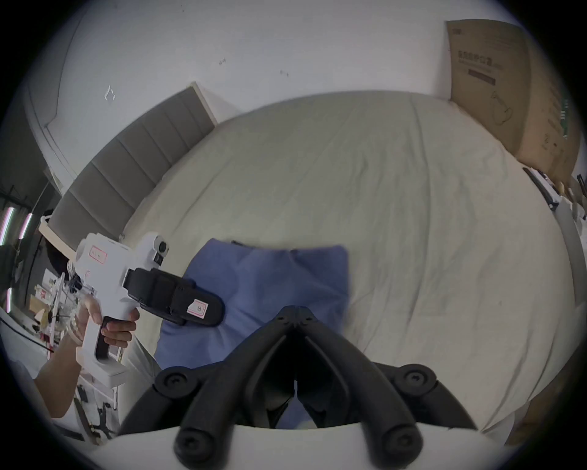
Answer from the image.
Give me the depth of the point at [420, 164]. 9.9 in
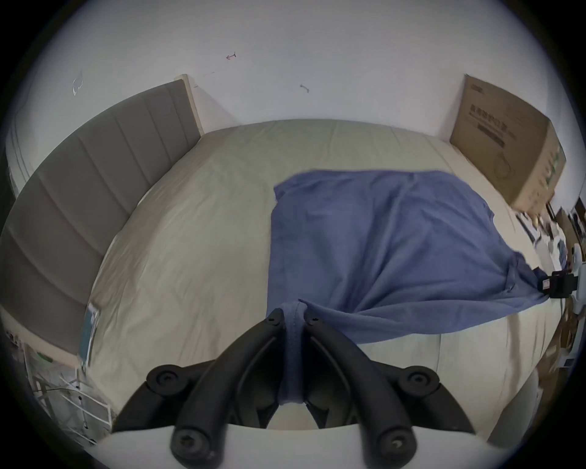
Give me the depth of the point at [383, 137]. 22.6 in
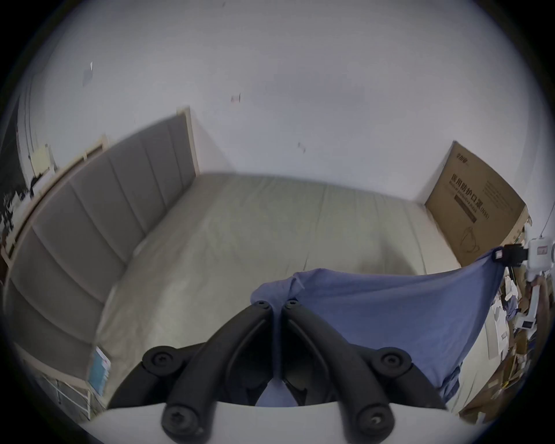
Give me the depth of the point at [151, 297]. 13.6 in
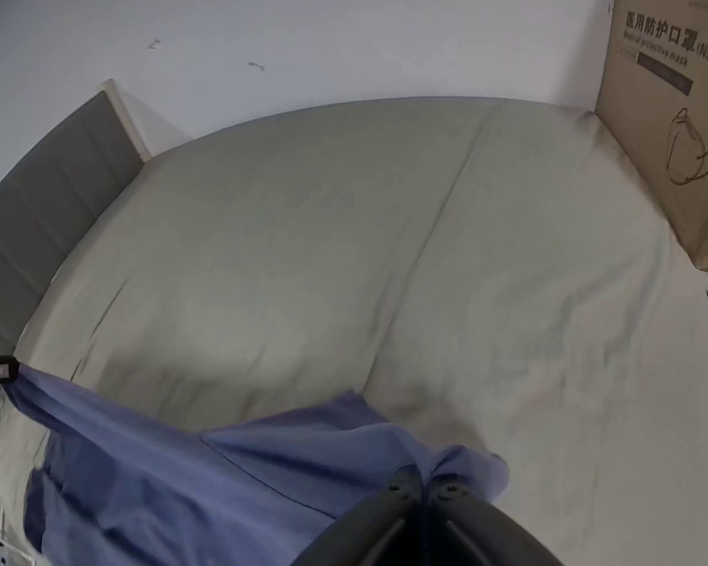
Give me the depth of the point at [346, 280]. 14.4 in
